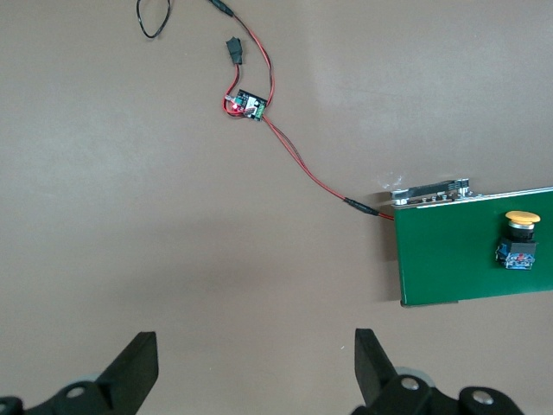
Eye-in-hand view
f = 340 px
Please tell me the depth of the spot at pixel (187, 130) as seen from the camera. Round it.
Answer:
22 inches
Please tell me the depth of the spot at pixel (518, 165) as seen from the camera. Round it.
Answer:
21 inches
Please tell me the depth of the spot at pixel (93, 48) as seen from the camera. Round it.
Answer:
21 inches
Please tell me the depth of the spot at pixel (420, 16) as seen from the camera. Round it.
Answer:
20 inches
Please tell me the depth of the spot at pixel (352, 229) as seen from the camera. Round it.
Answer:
22 inches
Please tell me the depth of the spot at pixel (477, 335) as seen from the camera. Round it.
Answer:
23 inches
